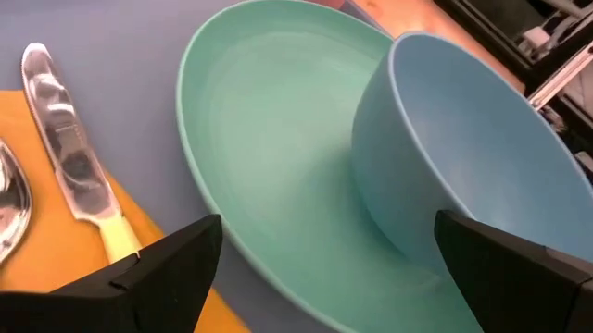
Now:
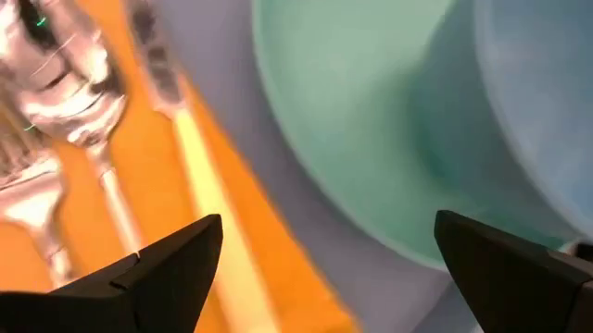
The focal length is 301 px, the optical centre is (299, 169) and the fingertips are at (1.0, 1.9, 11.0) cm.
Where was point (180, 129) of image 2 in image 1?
[105, 233]
